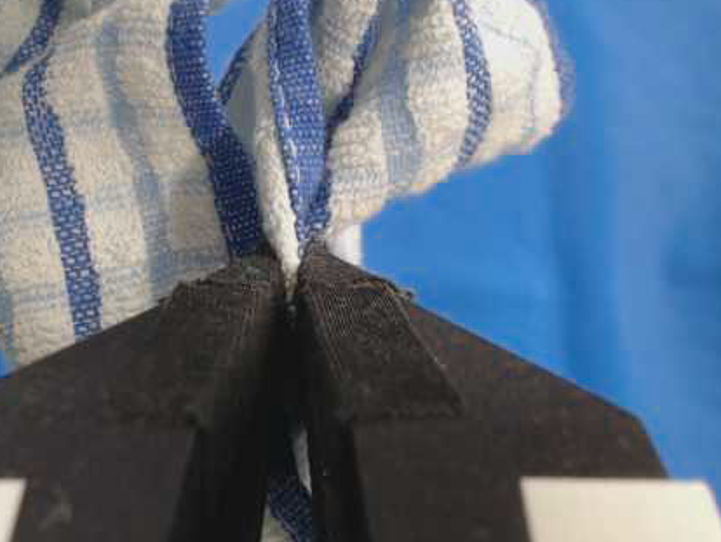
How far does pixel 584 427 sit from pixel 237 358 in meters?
0.036

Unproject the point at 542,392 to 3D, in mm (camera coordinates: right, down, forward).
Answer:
(16, 11, 100)

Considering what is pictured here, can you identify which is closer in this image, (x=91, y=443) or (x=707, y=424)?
(x=91, y=443)

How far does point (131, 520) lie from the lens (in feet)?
0.259

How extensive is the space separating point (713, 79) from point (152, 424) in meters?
0.590

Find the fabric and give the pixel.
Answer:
(262, 46)

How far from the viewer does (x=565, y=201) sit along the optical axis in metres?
0.596

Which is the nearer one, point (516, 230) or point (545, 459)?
point (545, 459)

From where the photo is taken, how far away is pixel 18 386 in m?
0.101

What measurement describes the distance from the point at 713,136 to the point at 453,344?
1.761ft

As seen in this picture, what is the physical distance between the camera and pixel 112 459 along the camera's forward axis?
8.8 cm

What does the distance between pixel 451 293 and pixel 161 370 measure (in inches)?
18.59

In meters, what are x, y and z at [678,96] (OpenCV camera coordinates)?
(0.176, -0.097, 0.624)

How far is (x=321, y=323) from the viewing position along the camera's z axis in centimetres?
12.7

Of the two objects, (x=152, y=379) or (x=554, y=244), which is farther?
(x=554, y=244)

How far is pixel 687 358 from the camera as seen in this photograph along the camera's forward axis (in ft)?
1.839

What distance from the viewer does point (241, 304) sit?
127mm

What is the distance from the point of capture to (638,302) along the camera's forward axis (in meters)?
0.572
